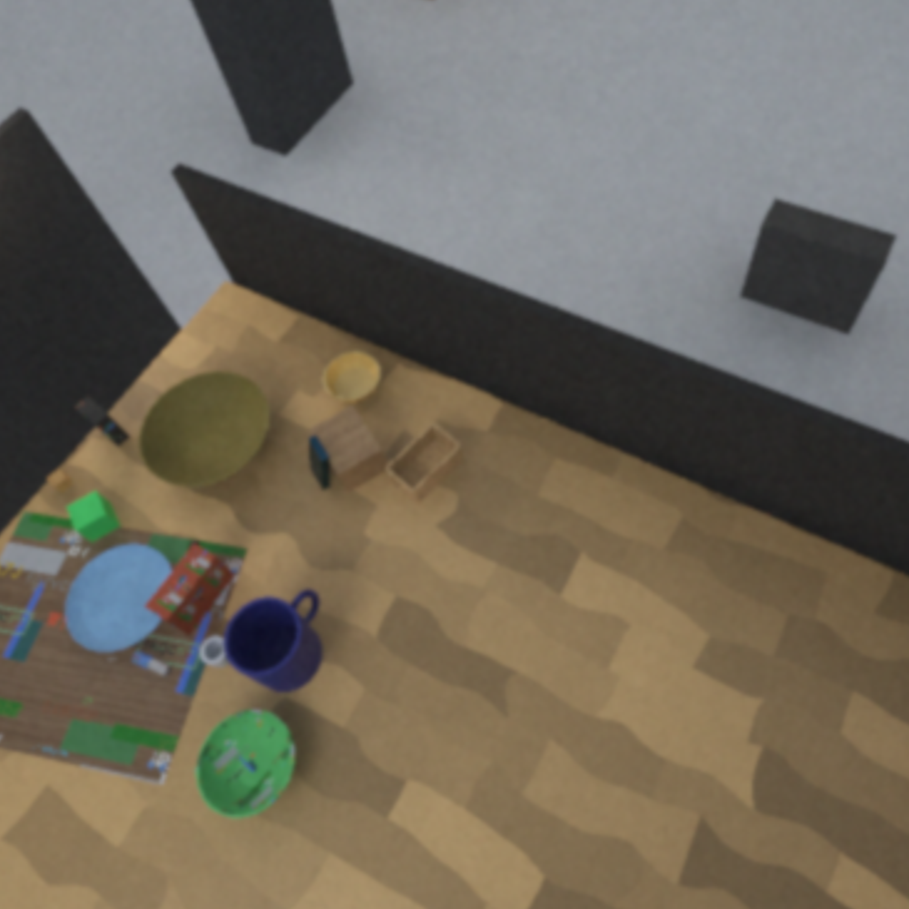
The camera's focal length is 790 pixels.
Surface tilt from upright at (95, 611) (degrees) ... 89
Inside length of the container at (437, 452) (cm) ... 8.7
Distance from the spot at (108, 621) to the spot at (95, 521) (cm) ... 13.4
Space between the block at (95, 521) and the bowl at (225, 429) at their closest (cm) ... 7.2
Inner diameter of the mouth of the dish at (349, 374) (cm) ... 7.9
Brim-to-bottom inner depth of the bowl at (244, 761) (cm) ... 3.5
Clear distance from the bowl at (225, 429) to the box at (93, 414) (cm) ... 4.3
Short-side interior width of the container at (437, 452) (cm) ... 4.8
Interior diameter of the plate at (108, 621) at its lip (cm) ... 13.9
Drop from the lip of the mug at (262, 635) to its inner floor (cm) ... 9.9
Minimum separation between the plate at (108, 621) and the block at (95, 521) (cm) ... 3.3
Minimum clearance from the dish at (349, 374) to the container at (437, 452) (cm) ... 11.2
